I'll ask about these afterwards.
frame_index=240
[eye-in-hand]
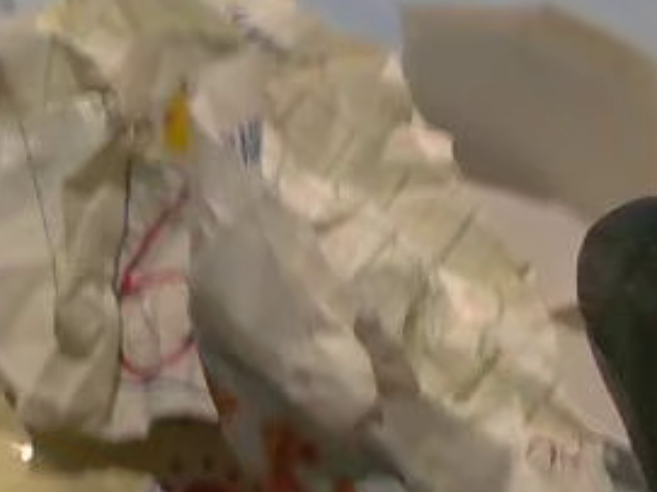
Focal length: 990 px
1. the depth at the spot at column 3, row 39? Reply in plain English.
I'd estimate 0.160 meters.
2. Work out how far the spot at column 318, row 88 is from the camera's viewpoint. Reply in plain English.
Somewhere near 0.176 meters.
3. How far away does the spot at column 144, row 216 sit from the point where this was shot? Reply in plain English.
It's 0.145 meters away.
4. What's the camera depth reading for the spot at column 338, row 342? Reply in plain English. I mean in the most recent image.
It's about 0.111 meters away.
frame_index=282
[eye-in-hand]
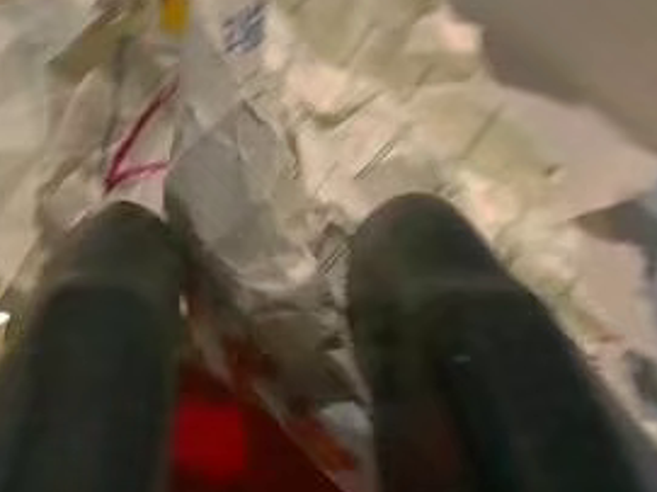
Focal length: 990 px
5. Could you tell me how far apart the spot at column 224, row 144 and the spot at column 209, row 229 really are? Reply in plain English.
Best guess: 0.009 meters.
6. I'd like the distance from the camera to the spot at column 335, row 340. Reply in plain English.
It's 0.105 meters away.
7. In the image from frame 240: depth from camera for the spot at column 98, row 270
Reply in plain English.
Roughly 0.144 meters from the viewpoint.
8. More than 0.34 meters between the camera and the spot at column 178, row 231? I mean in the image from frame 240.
No
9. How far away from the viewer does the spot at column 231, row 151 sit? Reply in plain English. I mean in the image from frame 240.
It's roughly 0.119 meters from the lens.
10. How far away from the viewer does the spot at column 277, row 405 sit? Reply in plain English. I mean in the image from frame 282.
The spot at column 277, row 405 sits about 0.112 meters away.
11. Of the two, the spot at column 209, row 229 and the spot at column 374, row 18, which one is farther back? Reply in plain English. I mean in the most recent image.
The spot at column 374, row 18 is deeper.
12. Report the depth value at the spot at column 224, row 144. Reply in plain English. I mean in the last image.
Depth: 0.107 meters.
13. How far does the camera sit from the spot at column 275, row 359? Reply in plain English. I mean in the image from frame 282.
Maybe 0.112 meters.
